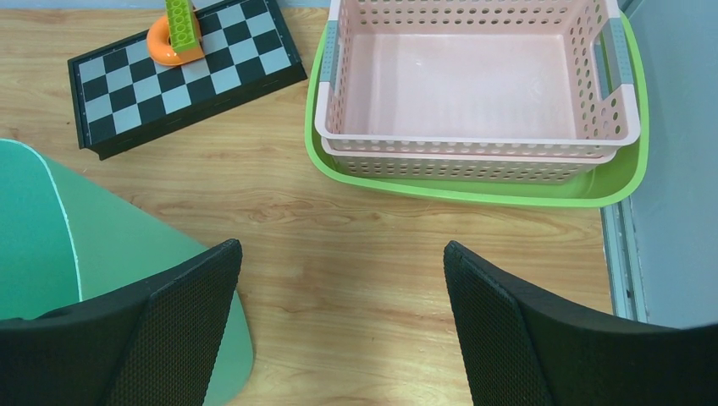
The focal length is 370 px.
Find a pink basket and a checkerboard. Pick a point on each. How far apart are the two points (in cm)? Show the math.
Pink basket: pixel (457, 76), depth ≈ 45.6 cm
Checkerboard: pixel (130, 90), depth ≈ 49.9 cm
Gap across the image ≈ 43.9 cm
Depth gap = 49.9 - 45.6 = 4.3 cm
Straight-line distance = sqrt(gap across the image^2 + depth gap^2) = sqrt(43.9^2 + 4.3^2) = 44.1 cm
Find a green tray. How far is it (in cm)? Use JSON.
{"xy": [602, 186], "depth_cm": 38.9}
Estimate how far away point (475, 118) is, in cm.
43.7
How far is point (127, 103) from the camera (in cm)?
49.3
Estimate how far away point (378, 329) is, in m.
0.403
